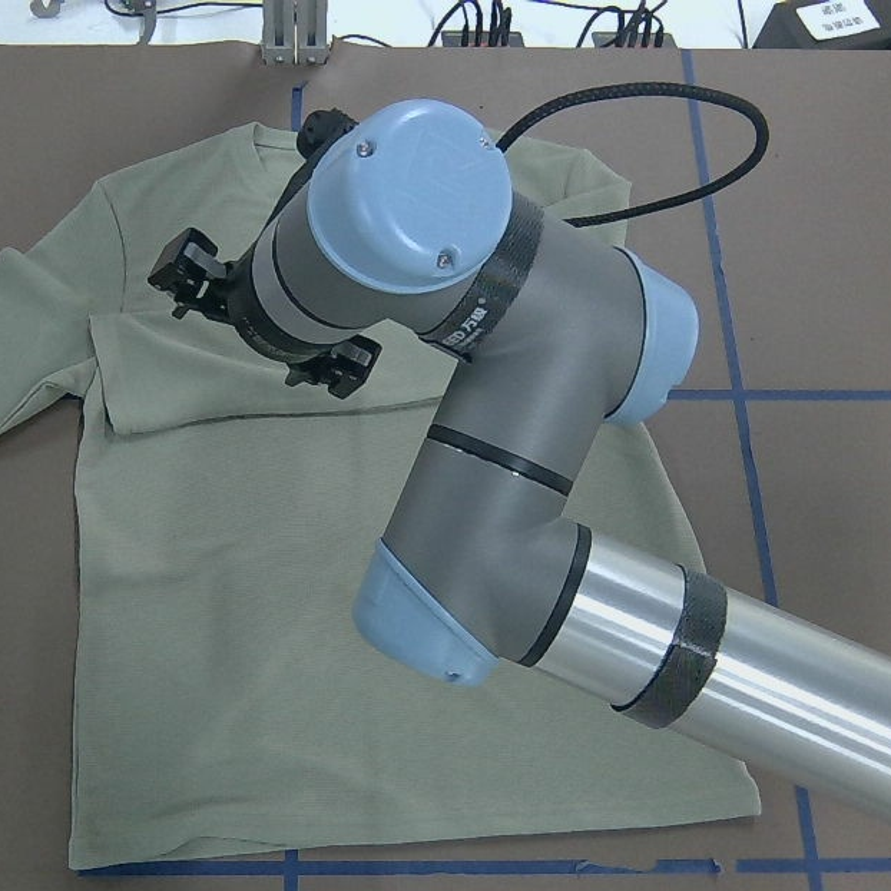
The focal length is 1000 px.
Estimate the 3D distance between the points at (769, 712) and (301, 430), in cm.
50.9
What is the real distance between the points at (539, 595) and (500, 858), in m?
0.380
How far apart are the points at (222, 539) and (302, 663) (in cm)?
12.7
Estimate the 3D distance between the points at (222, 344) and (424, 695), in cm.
36.4
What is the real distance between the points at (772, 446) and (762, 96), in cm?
39.7
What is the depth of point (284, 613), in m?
0.824
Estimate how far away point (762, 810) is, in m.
0.771
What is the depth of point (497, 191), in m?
0.414
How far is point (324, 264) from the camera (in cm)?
44.6
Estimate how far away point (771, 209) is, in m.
0.978
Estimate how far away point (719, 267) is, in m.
0.947
